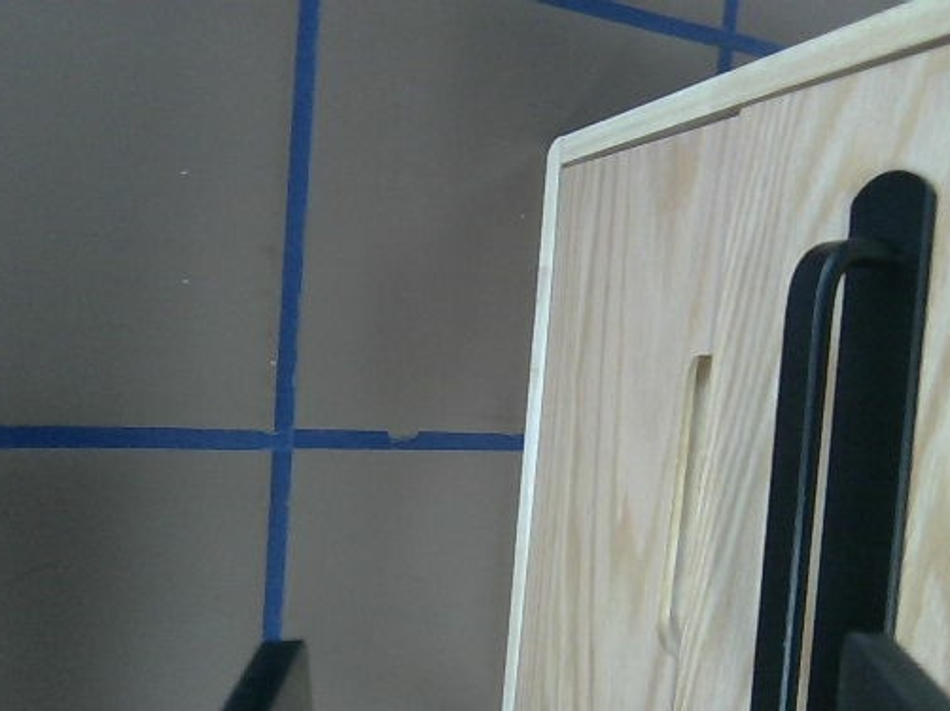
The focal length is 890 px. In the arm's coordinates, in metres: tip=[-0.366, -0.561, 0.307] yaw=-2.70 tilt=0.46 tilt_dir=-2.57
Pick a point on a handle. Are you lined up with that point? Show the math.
Handle: pixel (882, 260)
Where the gripper would land: (272, 449)
Offset right in the picture ≈ 0.136 m
Offset up in the picture ≈ 0.077 m
Picture right, in the arm's axes = (cos(yaw), sin(yaw)) = (cos(-2.70), sin(-2.70)) = (-0.904, -0.427)
Picture up, in the arm's axes = (-sin(yaw), cos(yaw)) = (0.427, -0.904)
Move = offset right × picture right + offset up × picture up = 0.136 × (-0.904, -0.427) + 0.077 × (0.427, -0.904) = (-0.090, -0.128) m
Target = tip + move = (-0.366, -0.561) + (-0.090, -0.128) = (-0.456, -0.689) m
Distance to move = √((-0.090)² + (-0.128)²) = 0.156 m
Lined up (within 0.02 m)? 0.156 ≥ 0.02, so no
